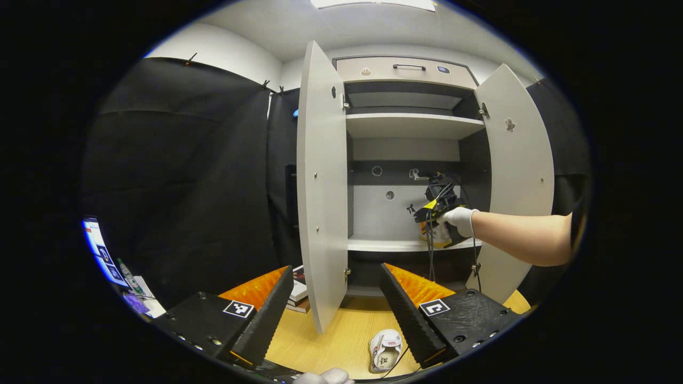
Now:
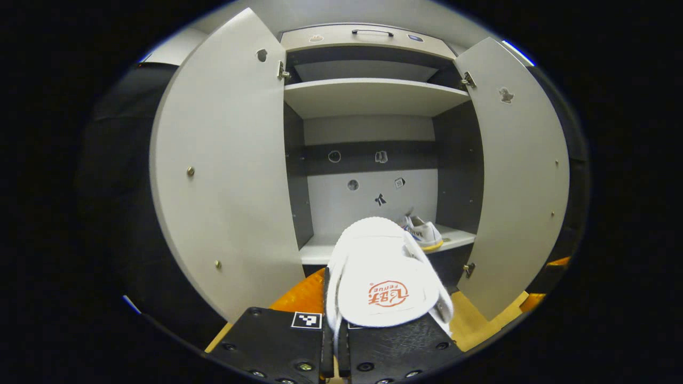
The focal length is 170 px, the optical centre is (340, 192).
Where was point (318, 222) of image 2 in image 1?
[359, 222]
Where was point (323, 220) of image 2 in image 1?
[363, 221]
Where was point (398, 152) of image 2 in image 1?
[428, 170]
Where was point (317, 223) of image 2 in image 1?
[358, 223]
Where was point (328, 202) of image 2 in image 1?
[369, 207]
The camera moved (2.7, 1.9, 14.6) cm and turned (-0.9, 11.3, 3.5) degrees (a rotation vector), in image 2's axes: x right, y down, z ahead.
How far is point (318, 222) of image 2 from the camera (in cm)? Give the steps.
Same point in image 1: (359, 222)
Lens distortion: small
Corrected for the turn = (359, 222) rotated by (0.9, -11.3, -3.5) degrees = (327, 219)
Disparity in x = 327 - 318 = 9 px, too small to triangulate
Depth by eye ~ 60.7 cm
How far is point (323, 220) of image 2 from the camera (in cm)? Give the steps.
Same point in image 1: (363, 221)
Lens distortion: small
Corrected for the turn = (363, 221) rotated by (0.9, -11.3, -3.5) degrees = (331, 218)
Disparity in x = 331 - 323 = 8 px, too small to triangulate
Depth by eye ~ 60.6 cm
